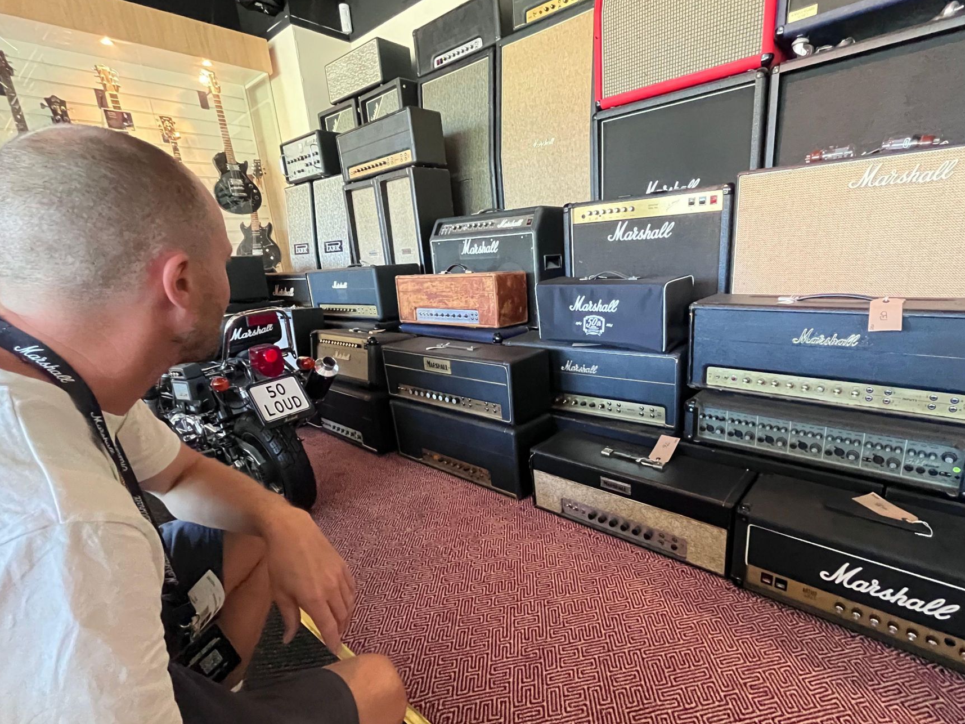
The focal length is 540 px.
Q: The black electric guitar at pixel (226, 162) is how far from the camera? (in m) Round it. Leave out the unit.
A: 3.5
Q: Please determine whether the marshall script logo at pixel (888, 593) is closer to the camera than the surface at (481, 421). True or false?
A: true
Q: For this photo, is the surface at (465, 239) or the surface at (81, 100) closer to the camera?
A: surface at (465, 239)
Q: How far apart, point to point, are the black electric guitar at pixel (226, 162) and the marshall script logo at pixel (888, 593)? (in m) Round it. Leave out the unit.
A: 4.0
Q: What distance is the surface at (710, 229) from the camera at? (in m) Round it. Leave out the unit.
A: 1.5
